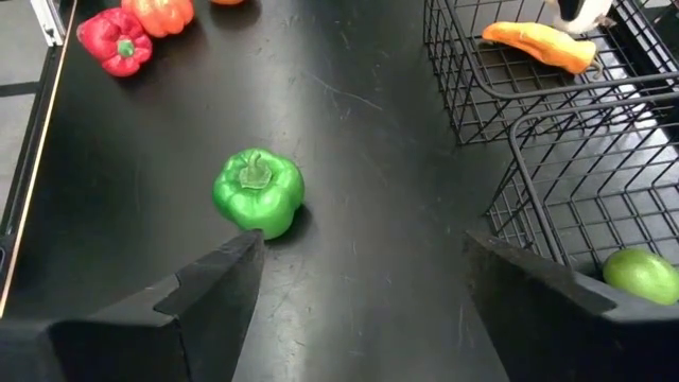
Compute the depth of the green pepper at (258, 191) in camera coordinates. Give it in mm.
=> 282
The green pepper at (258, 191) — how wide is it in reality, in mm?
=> 72
